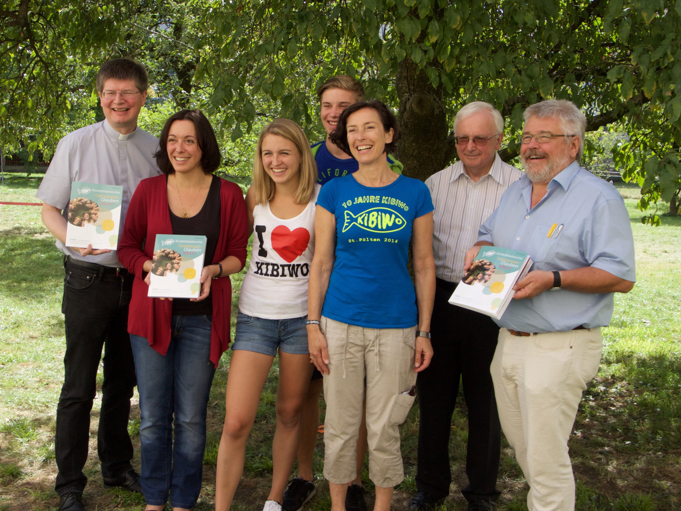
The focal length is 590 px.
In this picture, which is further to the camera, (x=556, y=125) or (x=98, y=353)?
(x=98, y=353)

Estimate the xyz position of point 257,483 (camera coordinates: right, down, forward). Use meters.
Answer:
(-0.54, 1.49, 3.86)

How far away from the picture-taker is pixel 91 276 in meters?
3.17

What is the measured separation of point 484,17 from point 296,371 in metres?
2.58

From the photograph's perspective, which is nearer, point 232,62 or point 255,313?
point 255,313

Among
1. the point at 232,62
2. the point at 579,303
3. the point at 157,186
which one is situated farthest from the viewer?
the point at 232,62

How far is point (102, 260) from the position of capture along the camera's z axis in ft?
10.4

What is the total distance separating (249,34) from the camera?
189 inches

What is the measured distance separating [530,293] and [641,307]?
26.0 ft

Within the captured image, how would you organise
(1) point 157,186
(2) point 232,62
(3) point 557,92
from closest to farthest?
(1) point 157,186 < (3) point 557,92 < (2) point 232,62

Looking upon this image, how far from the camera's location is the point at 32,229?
14939mm

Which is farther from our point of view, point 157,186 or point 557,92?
point 557,92

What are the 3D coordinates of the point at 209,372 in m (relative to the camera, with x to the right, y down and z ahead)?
(-0.69, 0.62, 3.11)

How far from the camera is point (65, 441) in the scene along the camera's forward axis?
129 inches

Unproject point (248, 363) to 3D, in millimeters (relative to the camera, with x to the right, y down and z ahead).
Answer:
(-473, 557, 3042)

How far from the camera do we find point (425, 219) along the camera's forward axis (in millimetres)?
2977

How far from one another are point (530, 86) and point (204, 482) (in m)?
3.21

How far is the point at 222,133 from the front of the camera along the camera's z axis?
3758 millimetres

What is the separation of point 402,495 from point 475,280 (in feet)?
5.79

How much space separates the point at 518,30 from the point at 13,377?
206 inches

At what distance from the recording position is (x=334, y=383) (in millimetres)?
3006

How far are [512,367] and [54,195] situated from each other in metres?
2.51

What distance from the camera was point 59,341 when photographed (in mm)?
6617
